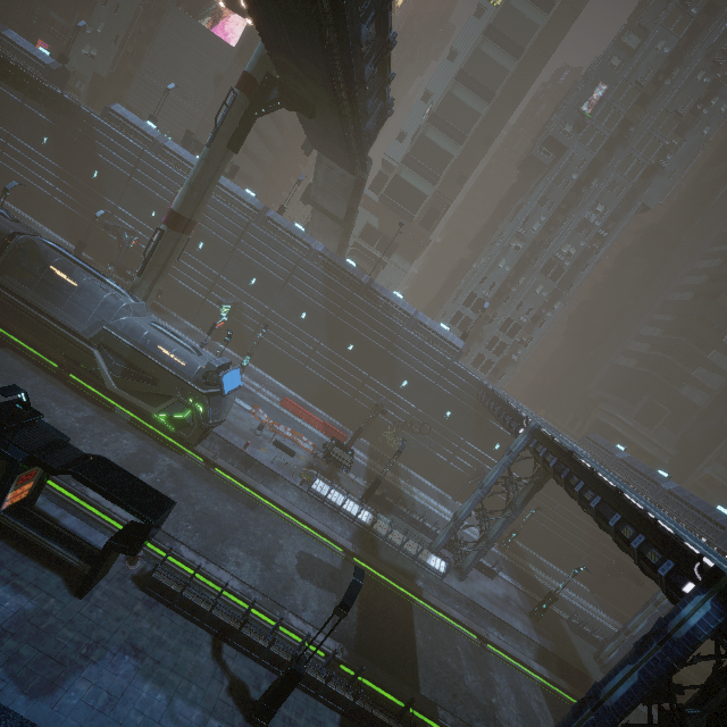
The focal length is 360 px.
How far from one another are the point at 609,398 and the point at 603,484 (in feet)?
151

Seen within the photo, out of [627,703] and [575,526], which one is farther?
[575,526]

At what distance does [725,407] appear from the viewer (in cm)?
4800

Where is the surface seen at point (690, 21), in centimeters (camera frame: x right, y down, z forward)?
(3813, -3998, 4244)

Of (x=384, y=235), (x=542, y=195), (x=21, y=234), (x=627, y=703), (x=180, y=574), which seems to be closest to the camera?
(x=627, y=703)

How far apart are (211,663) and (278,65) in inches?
1082

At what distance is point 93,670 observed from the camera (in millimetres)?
10094

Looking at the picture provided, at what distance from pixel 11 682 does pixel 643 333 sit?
71789 mm

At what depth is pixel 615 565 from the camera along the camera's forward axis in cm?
3809

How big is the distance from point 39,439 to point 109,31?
58.8 m

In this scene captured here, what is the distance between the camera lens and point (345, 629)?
57.7ft

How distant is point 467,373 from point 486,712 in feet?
81.6

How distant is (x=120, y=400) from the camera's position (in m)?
20.8

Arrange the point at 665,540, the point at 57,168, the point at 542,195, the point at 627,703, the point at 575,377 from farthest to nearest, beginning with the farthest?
the point at 575,377 → the point at 542,195 → the point at 57,168 → the point at 665,540 → the point at 627,703

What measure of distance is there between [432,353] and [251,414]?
18.1 metres

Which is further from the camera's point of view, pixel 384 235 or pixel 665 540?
pixel 384 235

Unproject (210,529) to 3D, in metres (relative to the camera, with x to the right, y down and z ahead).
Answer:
(-7.55, 8.22, 17.95)

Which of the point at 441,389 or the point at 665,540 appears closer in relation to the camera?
the point at 665,540

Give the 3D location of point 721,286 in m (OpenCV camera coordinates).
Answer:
(47.48, -10.16, 48.16)

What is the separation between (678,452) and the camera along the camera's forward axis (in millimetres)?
49906

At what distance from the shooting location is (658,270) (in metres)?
57.4

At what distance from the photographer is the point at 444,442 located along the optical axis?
1483 inches

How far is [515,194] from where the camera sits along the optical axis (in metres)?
61.7
